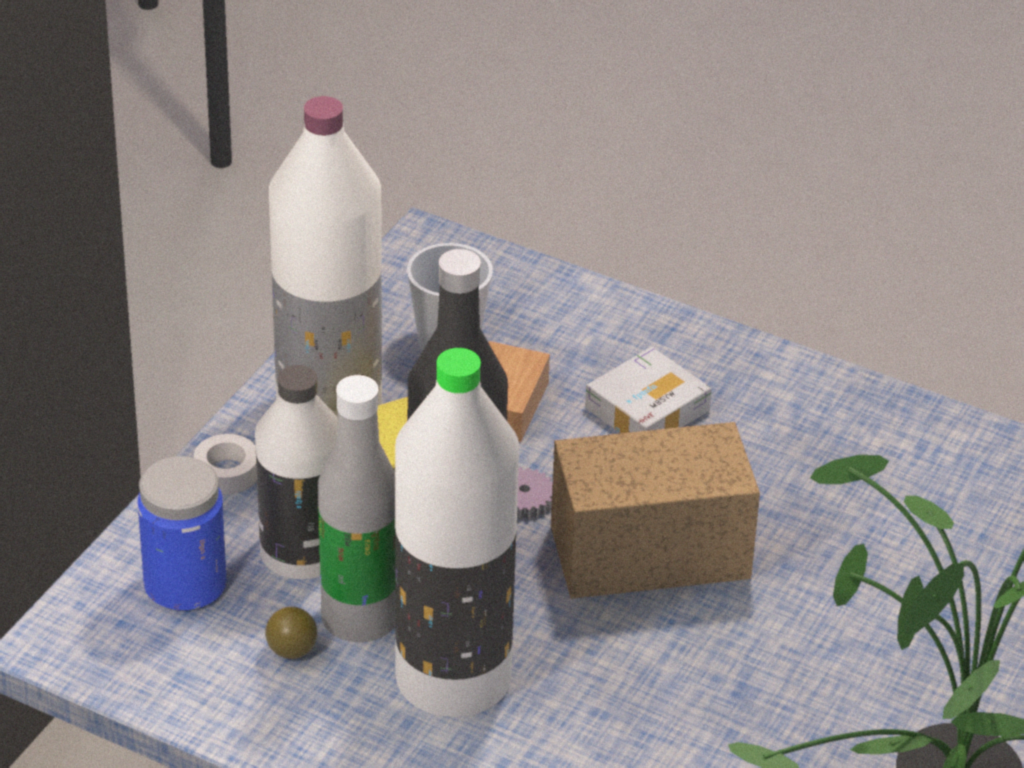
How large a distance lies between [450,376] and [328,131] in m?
0.314

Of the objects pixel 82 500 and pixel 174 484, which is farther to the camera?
pixel 82 500

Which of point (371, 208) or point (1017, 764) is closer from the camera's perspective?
point (1017, 764)

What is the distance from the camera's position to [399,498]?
86.90 inches

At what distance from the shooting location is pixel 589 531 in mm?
2368

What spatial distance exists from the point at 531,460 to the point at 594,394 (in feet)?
0.267

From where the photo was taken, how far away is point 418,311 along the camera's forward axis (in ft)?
8.509

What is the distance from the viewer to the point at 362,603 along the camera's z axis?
7.694 feet

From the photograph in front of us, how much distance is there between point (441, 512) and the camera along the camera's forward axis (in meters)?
2.181

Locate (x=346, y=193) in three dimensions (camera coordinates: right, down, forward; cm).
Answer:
(-12.8, -14.7, 238.9)

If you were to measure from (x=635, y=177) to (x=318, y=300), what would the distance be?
1.584m

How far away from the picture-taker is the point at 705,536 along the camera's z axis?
7.856 feet

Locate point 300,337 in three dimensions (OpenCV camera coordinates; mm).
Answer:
(-169, -37, 2470)

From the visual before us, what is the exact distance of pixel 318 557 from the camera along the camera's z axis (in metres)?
2.412

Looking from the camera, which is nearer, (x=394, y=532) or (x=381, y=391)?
(x=394, y=532)

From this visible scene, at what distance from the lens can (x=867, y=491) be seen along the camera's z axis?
251.6cm

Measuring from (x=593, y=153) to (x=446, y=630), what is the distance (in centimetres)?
183.1
